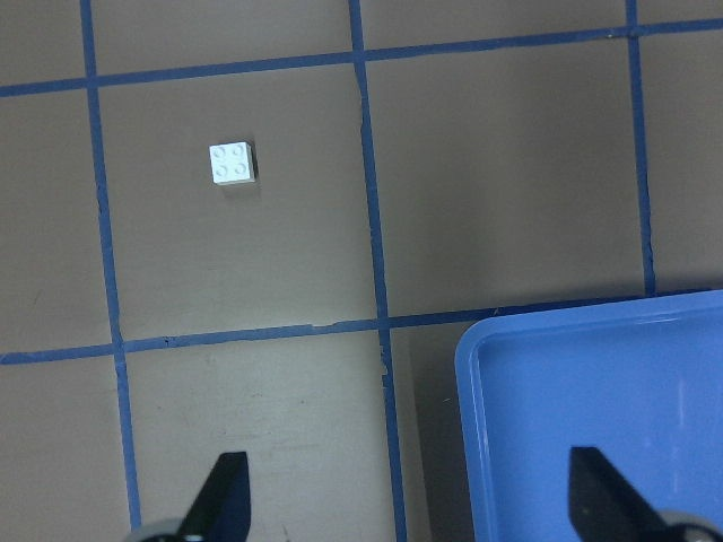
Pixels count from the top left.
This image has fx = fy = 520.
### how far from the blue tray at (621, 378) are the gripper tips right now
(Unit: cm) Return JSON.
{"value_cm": 38.0}

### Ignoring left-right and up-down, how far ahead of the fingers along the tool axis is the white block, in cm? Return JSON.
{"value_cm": 30.3}

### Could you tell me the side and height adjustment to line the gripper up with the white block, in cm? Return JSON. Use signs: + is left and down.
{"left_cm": 12.8, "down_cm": -11.8}

